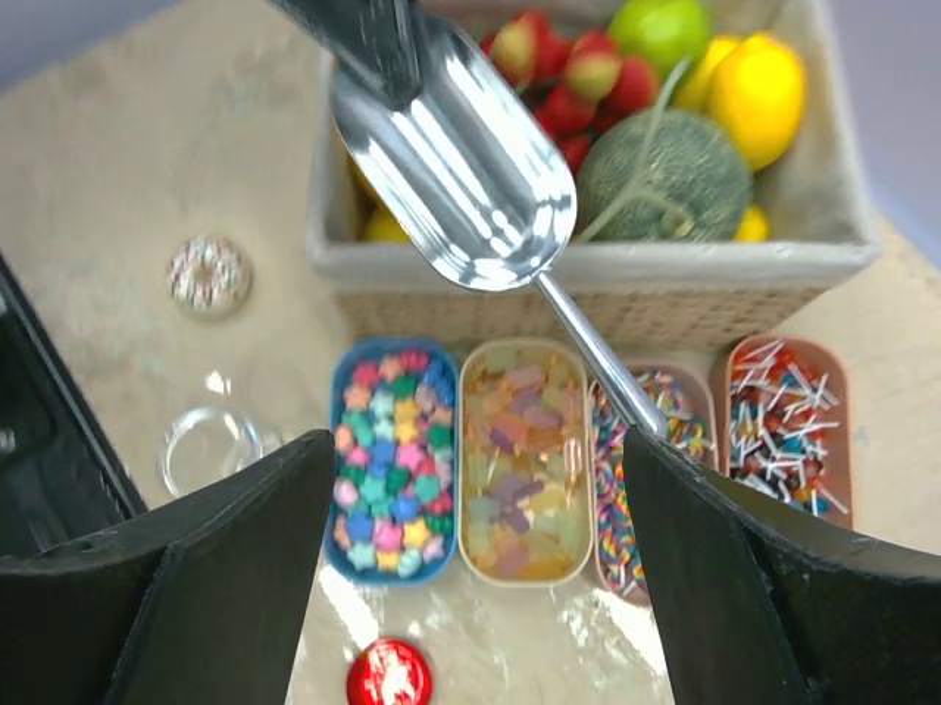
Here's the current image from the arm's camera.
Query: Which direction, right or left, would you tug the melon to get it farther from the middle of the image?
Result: Right.
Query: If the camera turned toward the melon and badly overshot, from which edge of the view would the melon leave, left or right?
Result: Left.
